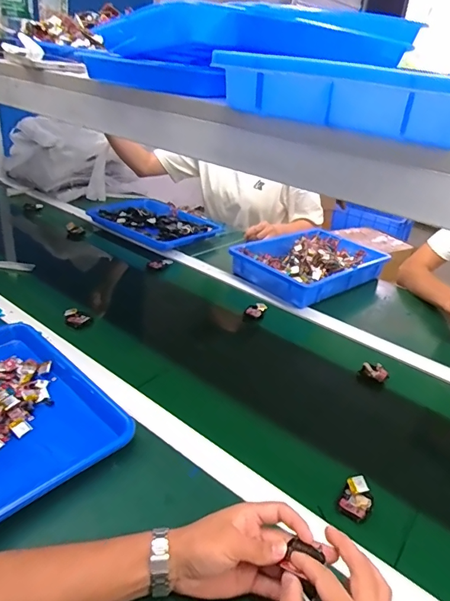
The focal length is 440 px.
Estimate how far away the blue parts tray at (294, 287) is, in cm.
110.7
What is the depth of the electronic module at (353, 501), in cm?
53.5
